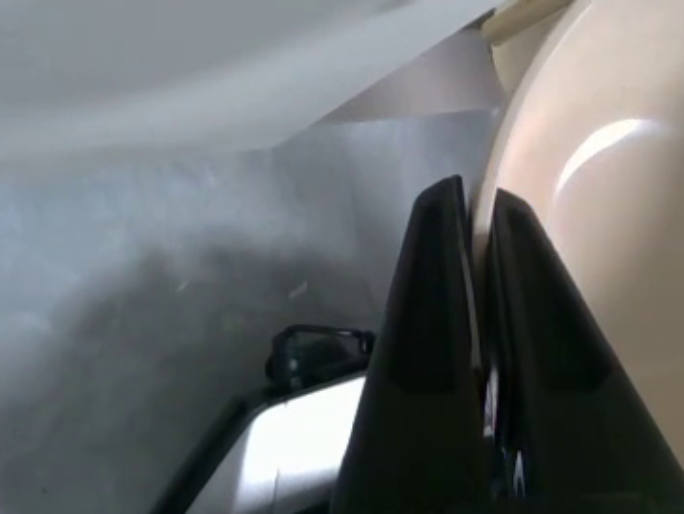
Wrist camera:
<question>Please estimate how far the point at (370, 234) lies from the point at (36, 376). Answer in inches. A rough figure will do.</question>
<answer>About 16 in, straight-line.</answer>
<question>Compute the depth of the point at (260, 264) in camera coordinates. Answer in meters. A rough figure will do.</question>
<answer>0.78 m from the camera.</answer>
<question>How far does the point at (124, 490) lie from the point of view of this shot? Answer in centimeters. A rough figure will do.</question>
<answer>Looks like 74 cm.</answer>
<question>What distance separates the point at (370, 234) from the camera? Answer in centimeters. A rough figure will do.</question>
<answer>Estimated at 84 cm.</answer>
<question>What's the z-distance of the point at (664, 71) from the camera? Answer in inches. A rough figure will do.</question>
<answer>Looks like 6 in.</answer>
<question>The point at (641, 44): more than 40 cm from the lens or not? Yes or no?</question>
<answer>No.</answer>
